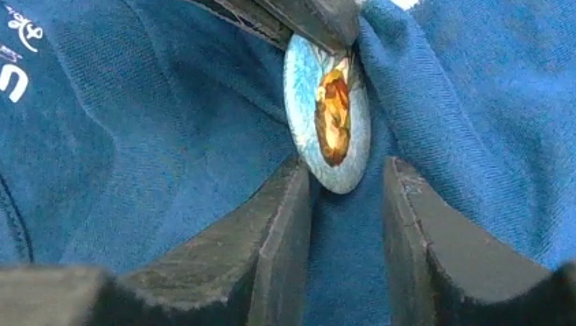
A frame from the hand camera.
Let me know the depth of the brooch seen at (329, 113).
Close to 13.8 centimetres.
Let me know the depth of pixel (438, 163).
Close to 14.0 centimetres.
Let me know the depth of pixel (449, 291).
Close to 6.7 centimetres.
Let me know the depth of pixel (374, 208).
Close to 15.4 centimetres.
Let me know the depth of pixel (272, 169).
Close to 15.8 centimetres.
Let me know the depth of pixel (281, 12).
Close to 11.6 centimetres.
